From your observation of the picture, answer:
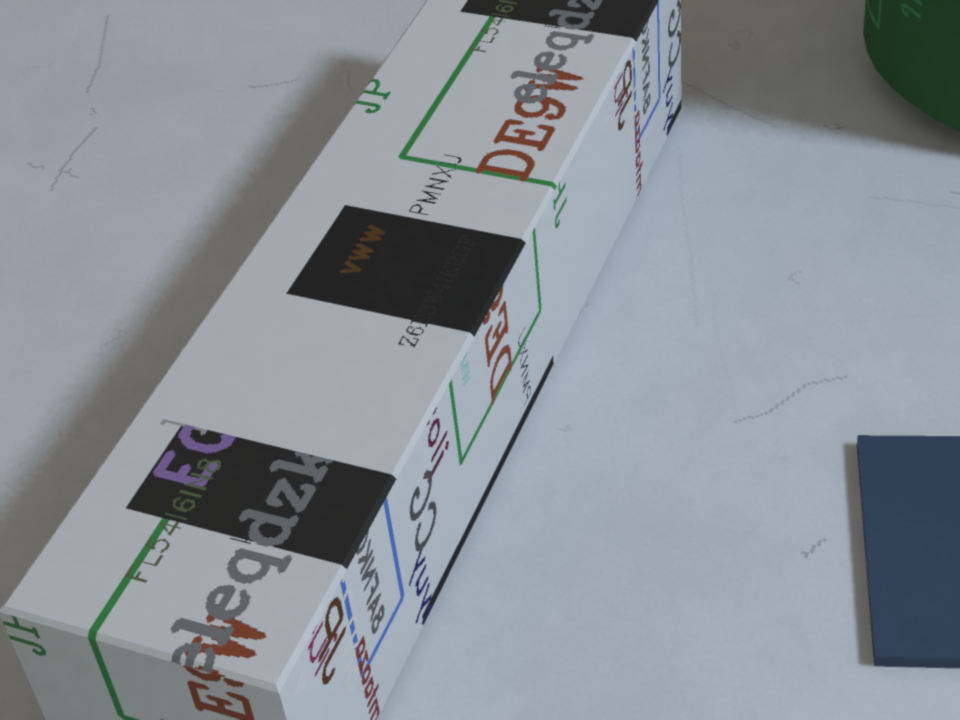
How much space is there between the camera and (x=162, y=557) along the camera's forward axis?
0.889 feet

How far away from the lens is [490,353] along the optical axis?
31.1cm

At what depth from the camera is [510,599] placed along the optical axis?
1.017 feet

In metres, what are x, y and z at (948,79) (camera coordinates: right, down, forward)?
(0.098, -0.059, 0.376)

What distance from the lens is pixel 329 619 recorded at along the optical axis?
265 millimetres

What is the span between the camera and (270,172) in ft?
1.31

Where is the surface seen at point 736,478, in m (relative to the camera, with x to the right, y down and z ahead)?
(0.046, 0.021, 0.325)

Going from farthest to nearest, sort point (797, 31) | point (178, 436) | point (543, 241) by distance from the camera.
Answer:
point (797, 31) > point (543, 241) > point (178, 436)

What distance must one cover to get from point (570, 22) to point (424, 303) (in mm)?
85

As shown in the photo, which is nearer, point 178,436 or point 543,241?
point 178,436

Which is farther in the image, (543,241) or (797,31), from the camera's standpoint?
(797,31)

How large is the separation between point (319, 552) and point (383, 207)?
8.0 cm

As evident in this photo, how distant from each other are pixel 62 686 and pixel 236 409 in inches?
2.02

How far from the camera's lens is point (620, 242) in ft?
1.23

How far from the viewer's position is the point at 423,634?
1.004ft

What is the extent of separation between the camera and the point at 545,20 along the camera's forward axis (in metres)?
0.36

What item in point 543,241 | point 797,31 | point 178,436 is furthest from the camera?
point 797,31

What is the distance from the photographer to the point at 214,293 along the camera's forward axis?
1.223 ft

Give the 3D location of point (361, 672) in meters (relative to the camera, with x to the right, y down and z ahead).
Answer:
(-0.019, 0.049, 0.282)

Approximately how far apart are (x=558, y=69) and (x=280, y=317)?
0.08 meters

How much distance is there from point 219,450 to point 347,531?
2.8 cm

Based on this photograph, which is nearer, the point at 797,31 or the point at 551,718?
the point at 551,718

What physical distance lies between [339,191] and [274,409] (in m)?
0.06
